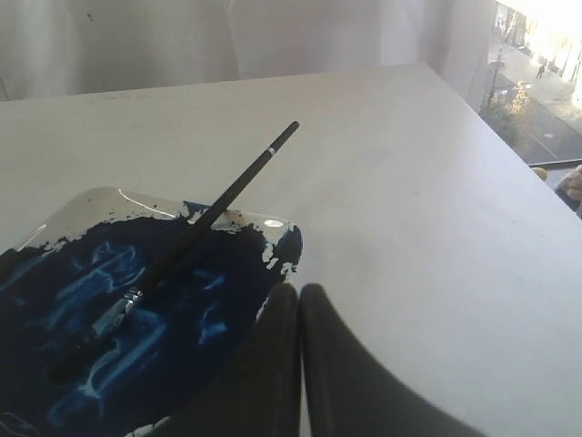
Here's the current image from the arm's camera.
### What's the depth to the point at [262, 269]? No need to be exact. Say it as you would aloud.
Fourteen inches

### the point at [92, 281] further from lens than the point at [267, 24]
No

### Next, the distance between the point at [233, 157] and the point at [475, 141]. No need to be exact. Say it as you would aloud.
Eleven inches

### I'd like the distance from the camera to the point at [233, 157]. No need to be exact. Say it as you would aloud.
Twenty inches

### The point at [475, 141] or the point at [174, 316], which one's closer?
The point at [174, 316]

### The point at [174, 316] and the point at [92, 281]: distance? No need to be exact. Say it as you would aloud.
Three inches

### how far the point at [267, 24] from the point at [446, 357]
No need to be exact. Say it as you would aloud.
Twenty-four inches

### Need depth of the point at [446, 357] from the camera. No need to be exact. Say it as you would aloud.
Eleven inches

